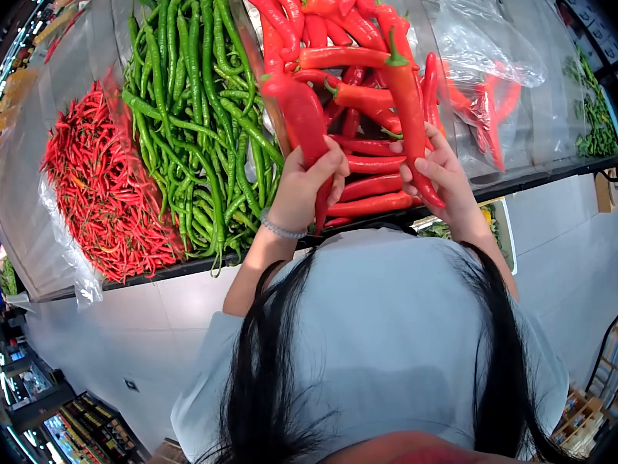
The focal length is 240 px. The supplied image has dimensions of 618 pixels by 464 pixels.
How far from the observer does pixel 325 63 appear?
291 millimetres

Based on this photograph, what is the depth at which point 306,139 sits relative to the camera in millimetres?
222

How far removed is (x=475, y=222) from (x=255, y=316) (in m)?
0.284

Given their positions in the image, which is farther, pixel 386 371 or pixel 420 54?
pixel 420 54

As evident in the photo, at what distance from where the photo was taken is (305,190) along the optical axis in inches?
9.23

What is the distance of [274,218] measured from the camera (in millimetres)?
268

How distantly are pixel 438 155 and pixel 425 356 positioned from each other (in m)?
0.229

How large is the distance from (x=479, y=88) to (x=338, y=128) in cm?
28.3

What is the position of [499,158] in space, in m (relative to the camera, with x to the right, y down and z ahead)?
(0.380, -0.147, 0.343)

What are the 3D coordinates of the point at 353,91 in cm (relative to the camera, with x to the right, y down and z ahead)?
(6.6, -20.5, 29.8)

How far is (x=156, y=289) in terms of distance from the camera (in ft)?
5.412

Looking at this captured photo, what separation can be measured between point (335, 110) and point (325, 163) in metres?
0.201

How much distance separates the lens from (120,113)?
33.4cm

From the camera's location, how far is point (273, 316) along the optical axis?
0.202 m

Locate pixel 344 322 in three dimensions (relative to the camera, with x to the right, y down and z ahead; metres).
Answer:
(0.029, 0.074, 0.184)

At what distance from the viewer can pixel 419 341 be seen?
153mm

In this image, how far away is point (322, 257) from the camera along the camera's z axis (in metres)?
0.247

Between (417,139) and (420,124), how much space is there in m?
0.018

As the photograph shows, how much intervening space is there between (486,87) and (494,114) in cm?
5.4
